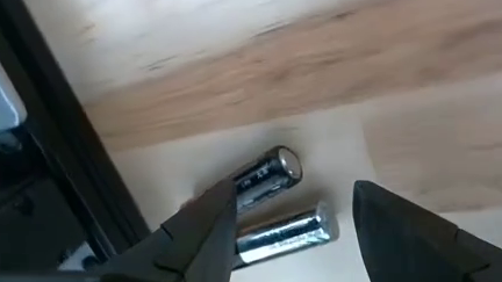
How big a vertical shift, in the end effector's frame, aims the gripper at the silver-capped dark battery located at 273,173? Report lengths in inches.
Up: 0.1 in.
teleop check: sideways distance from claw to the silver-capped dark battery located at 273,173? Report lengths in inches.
Left: 0.2 in.
